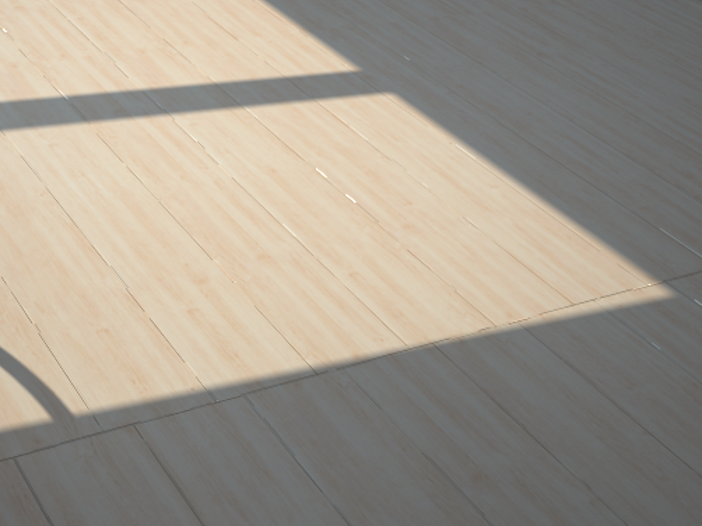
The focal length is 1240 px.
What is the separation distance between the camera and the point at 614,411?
276cm

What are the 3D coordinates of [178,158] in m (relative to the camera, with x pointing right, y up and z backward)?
(-0.48, 0.29, -3.40)

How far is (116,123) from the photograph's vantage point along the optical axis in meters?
3.52

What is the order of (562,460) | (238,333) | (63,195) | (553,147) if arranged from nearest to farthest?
(562,460)
(238,333)
(63,195)
(553,147)

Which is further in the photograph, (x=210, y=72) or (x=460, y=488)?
(x=210, y=72)

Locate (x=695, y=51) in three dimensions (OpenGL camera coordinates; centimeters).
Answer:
(129, 80, -478)

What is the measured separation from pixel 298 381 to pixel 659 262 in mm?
1172

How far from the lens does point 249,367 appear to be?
8.75ft

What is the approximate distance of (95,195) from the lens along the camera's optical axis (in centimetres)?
316

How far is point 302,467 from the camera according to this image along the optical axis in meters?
2.43

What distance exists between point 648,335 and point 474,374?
0.50 meters

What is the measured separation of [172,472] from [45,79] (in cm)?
174

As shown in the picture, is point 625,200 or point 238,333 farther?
point 625,200

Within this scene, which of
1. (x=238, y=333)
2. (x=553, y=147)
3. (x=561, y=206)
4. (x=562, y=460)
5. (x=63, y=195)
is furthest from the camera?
(x=553, y=147)

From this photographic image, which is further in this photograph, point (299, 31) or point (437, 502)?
point (299, 31)

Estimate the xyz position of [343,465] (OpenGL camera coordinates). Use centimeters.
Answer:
(-2, -39, -246)

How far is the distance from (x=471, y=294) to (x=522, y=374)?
1.01 feet

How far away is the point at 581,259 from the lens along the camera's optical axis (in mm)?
3296

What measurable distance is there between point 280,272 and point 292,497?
0.77m

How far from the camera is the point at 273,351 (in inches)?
107

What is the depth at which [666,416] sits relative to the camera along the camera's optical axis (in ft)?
9.13

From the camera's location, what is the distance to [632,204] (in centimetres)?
361

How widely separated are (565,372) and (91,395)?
1.06m
